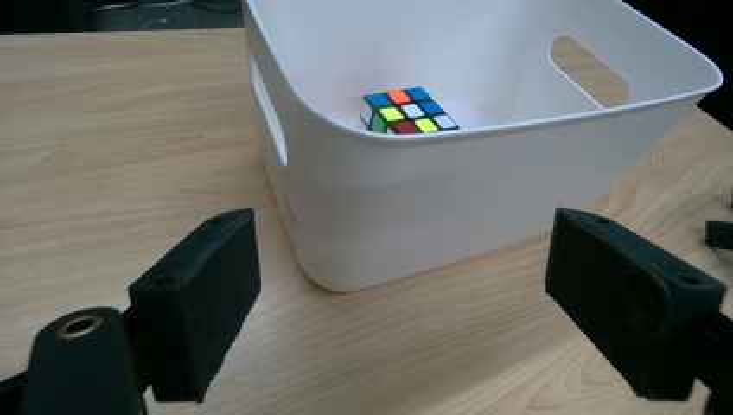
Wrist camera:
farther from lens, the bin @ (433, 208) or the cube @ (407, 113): The cube
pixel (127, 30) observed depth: 147 cm
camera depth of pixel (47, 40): 36 cm
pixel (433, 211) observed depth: 19 cm
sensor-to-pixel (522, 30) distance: 33 cm
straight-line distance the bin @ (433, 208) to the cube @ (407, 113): 12 cm
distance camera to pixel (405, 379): 23 cm
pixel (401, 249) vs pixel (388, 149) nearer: Pixel (388, 149)
